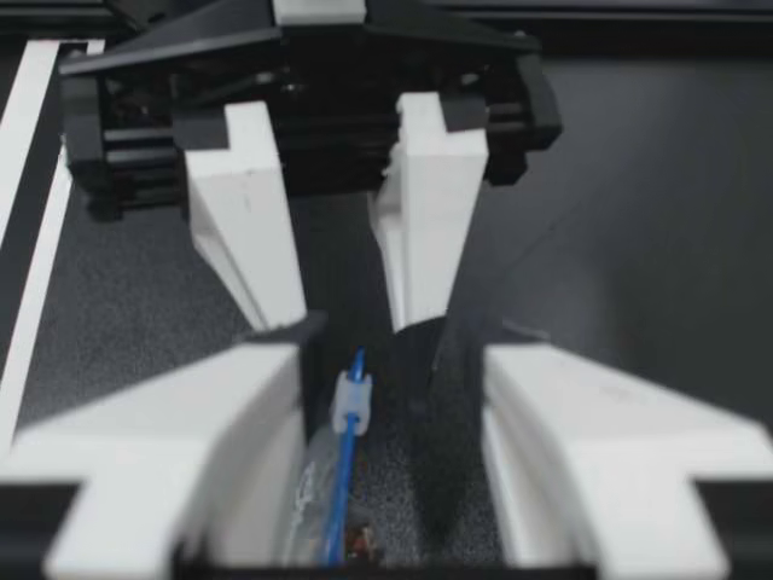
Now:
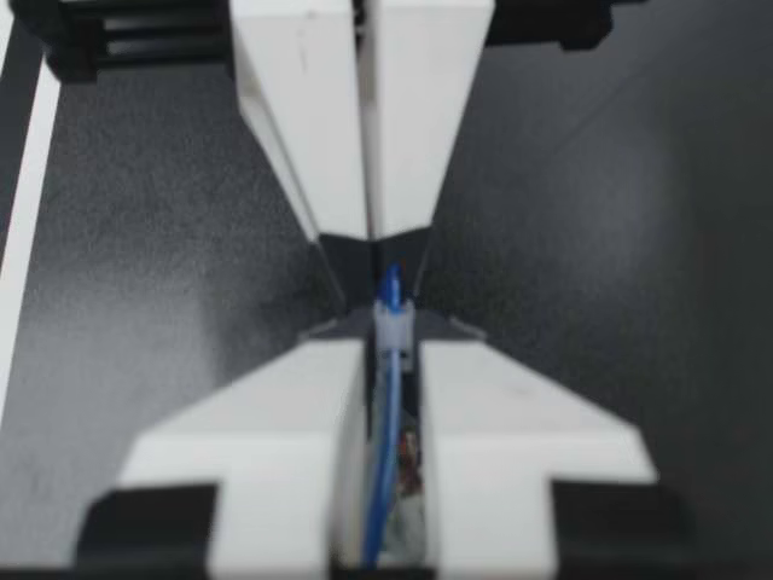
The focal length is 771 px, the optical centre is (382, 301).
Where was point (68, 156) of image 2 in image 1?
[65, 292]
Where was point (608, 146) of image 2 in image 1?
[543, 276]
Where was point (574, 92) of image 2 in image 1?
[511, 230]
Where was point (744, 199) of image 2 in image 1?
[665, 319]
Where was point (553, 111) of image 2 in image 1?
[494, 247]
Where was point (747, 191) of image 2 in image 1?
[666, 312]
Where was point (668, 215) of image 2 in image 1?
[598, 334]
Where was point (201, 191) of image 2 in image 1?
[182, 321]
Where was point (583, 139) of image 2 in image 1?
[521, 270]
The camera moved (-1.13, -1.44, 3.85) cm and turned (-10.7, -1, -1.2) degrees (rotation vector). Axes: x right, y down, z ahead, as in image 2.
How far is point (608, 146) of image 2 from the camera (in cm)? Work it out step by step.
Match in image 1: (543, 276)
Lens distortion: small
With the camera's turn undone = (543, 276) rotated by (10.7, 1, 1.2) degrees = (563, 133)
Disparity in x = 563 - 608 = -45 px
Pixels from centre = 563 - 382 = 181 px
Depth = (focal length * move right - pixels from centre * move ahead) / disparity = (771 * (-1.13) - 181 * 3.85) / (-45) = (-871.23 - 696.85) / (-45) = -1568.08 / (-45) = 34.8 cm
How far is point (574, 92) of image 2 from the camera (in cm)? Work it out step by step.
Match in image 1: (511, 230)
Lens distortion: small
With the camera's turn undone = (511, 230) rotated by (10.7, 1, 1.2) degrees = (533, 83)
Disparity in x = 533 - 574 = -41 px
Pixels from centre = 533 - 382 = 151 px
Depth = (focal length * move right - pixels from centre * move ahead) / disparity = (771 * (-1.13) - 151 * 3.85) / (-41) = (-871.23 - 581.35) / (-41) = -1452.58 / (-41) = 35.4 cm
